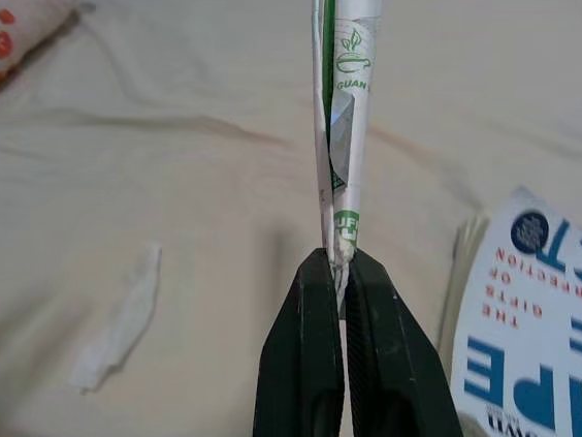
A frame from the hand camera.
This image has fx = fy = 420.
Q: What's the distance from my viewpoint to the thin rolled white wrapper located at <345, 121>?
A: 4.3 inches.
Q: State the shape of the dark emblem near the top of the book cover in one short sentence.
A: The emblem is round.
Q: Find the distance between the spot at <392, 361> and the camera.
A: 2.7 inches.
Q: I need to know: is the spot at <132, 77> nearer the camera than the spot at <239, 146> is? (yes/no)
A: No.
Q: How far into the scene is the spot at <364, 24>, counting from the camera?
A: 4.7 inches.
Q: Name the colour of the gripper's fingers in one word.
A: Black
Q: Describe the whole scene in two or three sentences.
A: A dark gripper holds a rolled wrapper with printed markings above a pale, wrinkled cloth surface. A book with large lettering on its cover lies at the right, and a crumpled strip of thin material lies at the left. Part of a patterned fabric item shows in the top left corner.
